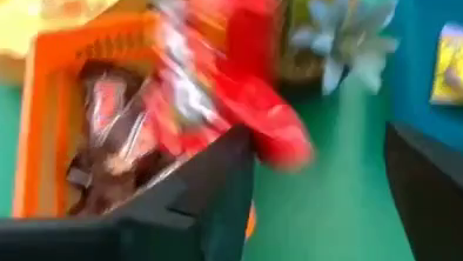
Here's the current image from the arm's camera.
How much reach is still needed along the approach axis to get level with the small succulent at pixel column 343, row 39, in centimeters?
10.9 centimeters
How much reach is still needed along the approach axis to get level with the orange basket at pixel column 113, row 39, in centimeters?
15.1 centimeters
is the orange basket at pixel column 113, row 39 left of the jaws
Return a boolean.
true
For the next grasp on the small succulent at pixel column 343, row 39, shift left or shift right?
right
